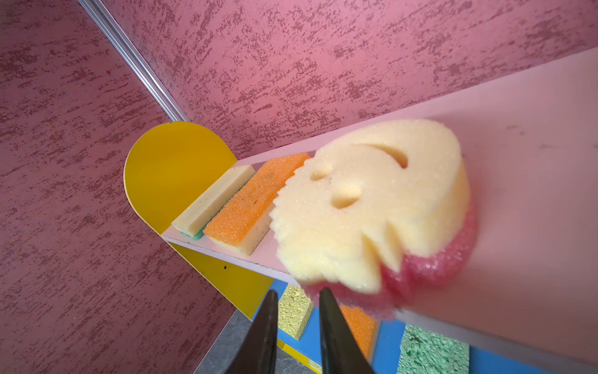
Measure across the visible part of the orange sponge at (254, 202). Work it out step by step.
True size ≈ 11.5 cm
Endpoints: (223, 246), (290, 155)
Size in the image = √((290 - 223)² + (246 - 155)²) = 113 px
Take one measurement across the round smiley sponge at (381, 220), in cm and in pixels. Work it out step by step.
True size ≈ 8.8 cm
Endpoints: (333, 140), (420, 286)
Size in the image = √((420 - 333)² + (286 - 140)²) = 170 px
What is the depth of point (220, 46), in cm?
38.8
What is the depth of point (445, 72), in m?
0.232
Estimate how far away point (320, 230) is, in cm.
9.1
